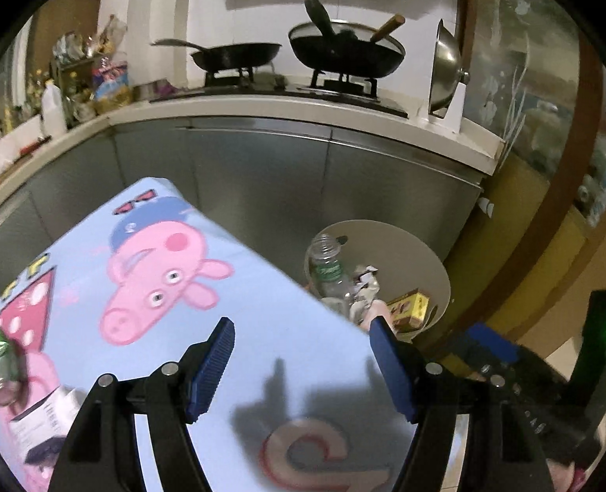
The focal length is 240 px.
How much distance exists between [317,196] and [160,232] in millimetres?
381

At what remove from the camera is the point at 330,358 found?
0.638ft

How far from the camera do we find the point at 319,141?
1.585ft

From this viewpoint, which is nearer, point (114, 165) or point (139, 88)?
point (114, 165)

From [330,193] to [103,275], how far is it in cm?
48.4

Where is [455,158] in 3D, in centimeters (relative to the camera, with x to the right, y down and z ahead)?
(31.3, -18.3, 39.7)

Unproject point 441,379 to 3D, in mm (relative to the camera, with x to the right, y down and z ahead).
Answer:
(49, 46, 63)

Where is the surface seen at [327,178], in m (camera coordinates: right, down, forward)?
(0.056, -0.155, 0.535)

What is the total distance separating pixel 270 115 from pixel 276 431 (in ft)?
1.758

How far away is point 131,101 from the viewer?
0.731m

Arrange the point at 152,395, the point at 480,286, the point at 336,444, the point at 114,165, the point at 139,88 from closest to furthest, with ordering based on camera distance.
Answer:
the point at 152,395 → the point at 336,444 → the point at 480,286 → the point at 114,165 → the point at 139,88

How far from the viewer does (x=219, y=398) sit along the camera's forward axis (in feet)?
0.518

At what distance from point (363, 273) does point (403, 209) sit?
0.694 feet

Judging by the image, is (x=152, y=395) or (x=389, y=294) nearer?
(x=152, y=395)

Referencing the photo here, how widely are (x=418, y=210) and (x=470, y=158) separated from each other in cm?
18.1

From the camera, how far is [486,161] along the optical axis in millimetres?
370

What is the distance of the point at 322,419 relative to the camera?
0.157 meters

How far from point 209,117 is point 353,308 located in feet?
1.780

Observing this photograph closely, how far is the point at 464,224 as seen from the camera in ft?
1.610

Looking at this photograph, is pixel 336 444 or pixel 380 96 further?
pixel 380 96

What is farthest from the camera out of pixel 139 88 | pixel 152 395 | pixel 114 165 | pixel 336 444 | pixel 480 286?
pixel 139 88

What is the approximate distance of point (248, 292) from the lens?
0.762 ft

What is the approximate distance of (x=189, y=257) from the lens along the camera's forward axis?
25.5cm
